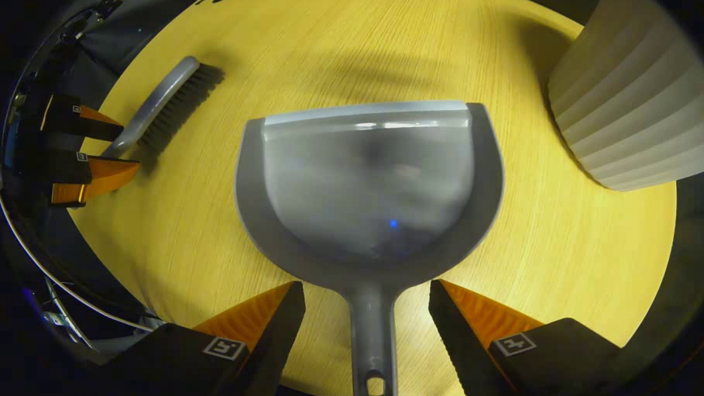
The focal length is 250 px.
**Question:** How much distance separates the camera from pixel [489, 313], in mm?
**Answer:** 93 millimeters

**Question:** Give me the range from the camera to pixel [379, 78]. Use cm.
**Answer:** 22 centimeters

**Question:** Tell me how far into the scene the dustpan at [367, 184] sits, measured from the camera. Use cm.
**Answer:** 20 centimeters

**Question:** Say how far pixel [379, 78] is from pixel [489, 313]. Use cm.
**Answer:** 24 centimeters

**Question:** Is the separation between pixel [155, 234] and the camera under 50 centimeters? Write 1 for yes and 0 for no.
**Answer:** 1

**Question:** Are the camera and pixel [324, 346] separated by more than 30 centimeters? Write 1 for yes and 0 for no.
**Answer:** 0

